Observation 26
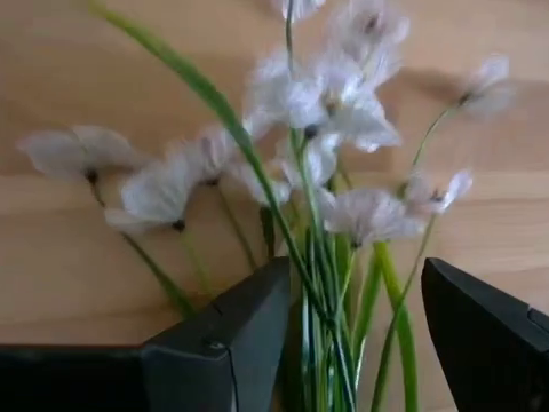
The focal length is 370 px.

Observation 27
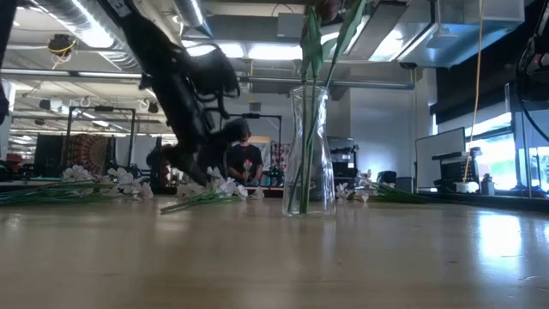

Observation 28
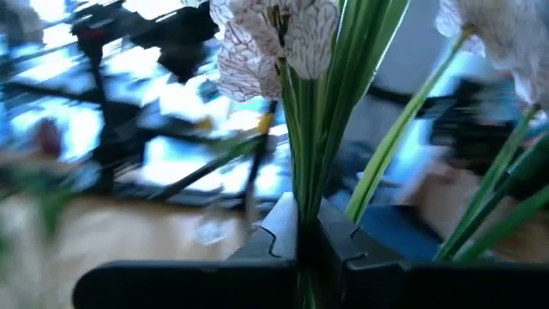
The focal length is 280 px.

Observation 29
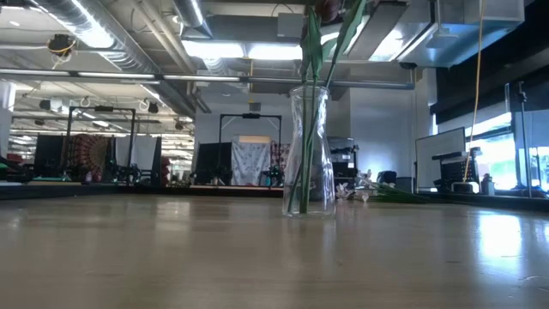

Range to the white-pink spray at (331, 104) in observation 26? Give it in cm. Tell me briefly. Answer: Looks like 14.0 cm.
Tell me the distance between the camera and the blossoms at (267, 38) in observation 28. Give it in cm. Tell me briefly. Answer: Maybe 9.2 cm.
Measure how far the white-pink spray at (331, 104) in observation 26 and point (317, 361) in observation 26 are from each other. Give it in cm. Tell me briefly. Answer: Close to 9.2 cm.
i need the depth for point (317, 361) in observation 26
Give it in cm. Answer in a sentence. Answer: That's 11.9 cm.
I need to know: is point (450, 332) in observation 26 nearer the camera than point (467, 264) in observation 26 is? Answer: Yep
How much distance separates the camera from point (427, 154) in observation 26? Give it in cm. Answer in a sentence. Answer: It's about 15.2 cm away.
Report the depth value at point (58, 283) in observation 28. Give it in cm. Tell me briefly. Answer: About 47.3 cm.
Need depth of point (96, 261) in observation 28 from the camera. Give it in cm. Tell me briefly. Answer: Roughly 53.1 cm from the viewpoint.
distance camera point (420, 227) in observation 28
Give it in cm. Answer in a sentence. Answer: I'd estimate 159.6 cm.
